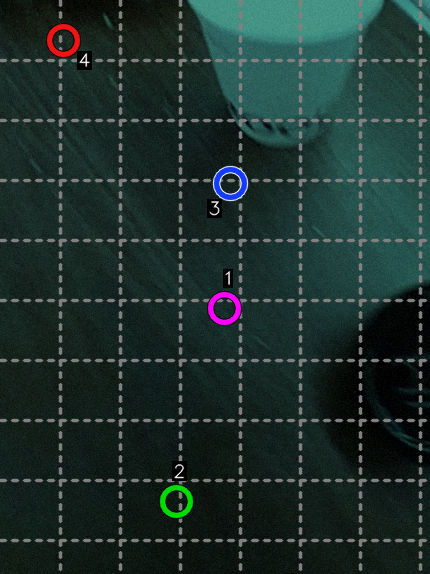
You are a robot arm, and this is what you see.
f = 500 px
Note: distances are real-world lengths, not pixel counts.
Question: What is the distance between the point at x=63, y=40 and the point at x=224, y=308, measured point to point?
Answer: 23.9 cm

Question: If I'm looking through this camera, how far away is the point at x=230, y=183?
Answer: 28.8 cm

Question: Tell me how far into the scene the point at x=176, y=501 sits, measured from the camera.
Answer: 24.9 cm

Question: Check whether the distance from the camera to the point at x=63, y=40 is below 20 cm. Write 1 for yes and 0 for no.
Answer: 0

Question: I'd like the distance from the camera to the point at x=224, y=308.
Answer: 27.0 cm

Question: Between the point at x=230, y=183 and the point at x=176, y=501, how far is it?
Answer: 18.1 cm

